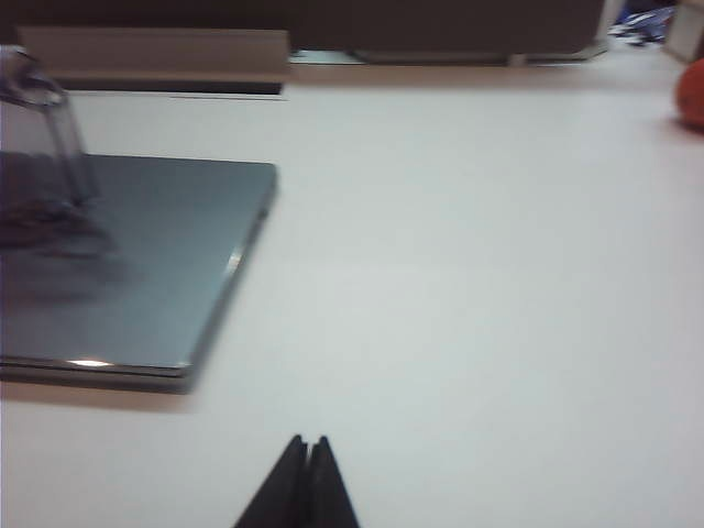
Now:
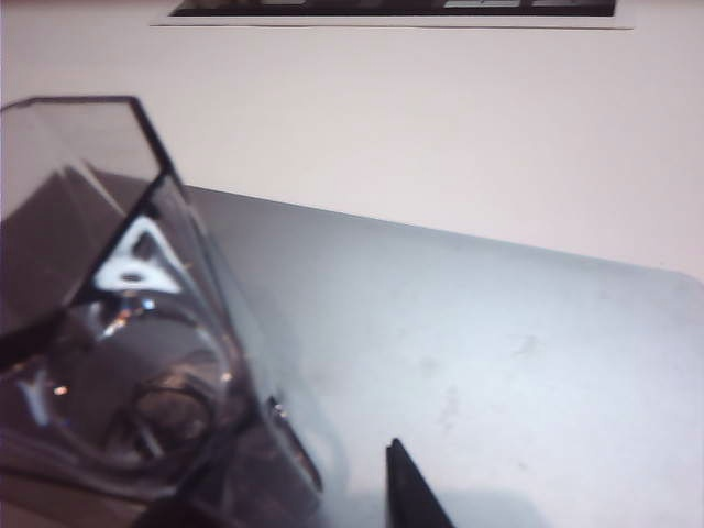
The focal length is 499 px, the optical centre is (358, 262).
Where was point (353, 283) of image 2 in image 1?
[122, 176]
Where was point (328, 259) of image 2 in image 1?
[109, 170]
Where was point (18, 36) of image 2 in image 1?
out of view
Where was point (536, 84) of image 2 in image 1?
[237, 120]
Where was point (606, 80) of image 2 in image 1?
[272, 118]
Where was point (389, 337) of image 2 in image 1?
[138, 190]
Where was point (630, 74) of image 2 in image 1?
[284, 116]
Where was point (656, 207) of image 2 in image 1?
[279, 158]
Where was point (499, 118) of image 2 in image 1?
[215, 132]
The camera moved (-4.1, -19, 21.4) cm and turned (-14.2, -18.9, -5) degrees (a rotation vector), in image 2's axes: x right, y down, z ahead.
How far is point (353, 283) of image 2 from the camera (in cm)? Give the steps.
Match in image 1: (122, 176)
Lens distortion: small
Without the rotation = (122, 176) rotated by (14.2, 18.9, 5) degrees = (305, 41)
Disparity in y = 41 - 283 = -242 px
Pixels from centre = 41 - 262 = -221 px
Depth = (focal length × move down - pixels from centre × move ahead) / disparity = (499 × (-19) - (-221) × 21.4) / (-242) = (-9481 - (-4729.4)) / (-242) = -4751.6 / (-242) = 19.6 cm
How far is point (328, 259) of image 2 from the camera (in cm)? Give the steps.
Match in image 1: (109, 170)
Lens distortion: small
Without the rotation = (109, 170) rotated by (14.2, 18.9, 5) degrees = (294, 34)
Disparity in y = 34 - 259 = -225 px
Pixels from centre = 34 - 262 = -228 px
Depth = (focal length × move down - pixels from centre × move ahead) / disparity = (499 × (-19) - (-228) × 21.4) / (-225) = (-9481 - (-4879.2)) / (-225) = -4601.8 / (-225) = 20.5 cm
